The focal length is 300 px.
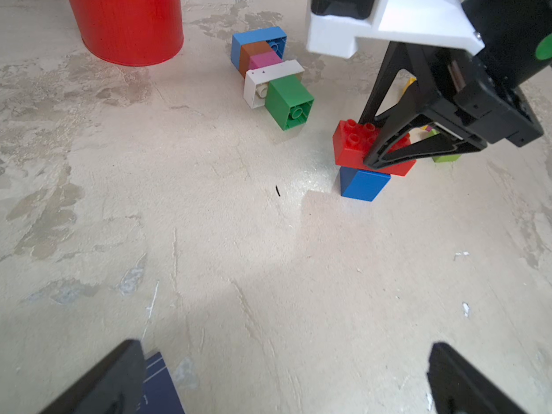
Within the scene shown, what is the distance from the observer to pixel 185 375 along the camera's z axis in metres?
0.195

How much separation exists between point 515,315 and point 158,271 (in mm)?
298

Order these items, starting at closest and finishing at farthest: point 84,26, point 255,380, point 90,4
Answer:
1. point 255,380
2. point 90,4
3. point 84,26

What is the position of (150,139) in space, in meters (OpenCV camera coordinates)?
(-0.114, -0.058, 0.276)

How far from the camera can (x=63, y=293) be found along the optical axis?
207 mm

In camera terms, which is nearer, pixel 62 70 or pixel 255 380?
pixel 255 380

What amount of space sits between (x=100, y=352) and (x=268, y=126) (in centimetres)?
22.2

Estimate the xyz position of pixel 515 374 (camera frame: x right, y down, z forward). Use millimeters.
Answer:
(187, 121, 228)

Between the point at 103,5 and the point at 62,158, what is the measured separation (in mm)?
138

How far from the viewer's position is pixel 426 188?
30.6 centimetres

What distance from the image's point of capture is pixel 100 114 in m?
0.281

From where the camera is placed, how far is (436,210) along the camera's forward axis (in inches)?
11.59

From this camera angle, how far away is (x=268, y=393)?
0.647 ft

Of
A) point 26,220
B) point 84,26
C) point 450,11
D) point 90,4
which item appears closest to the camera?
point 450,11

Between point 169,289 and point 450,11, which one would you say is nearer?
point 450,11

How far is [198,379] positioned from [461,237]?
256 mm

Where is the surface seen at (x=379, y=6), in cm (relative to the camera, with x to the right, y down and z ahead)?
(5.1, -9.1, 13.6)

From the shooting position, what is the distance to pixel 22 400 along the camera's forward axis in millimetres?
179

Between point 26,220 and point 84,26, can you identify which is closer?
point 26,220

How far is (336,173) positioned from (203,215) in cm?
13.3

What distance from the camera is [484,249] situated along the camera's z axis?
282 millimetres

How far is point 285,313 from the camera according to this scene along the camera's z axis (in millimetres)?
222

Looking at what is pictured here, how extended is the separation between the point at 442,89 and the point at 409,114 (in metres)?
0.023
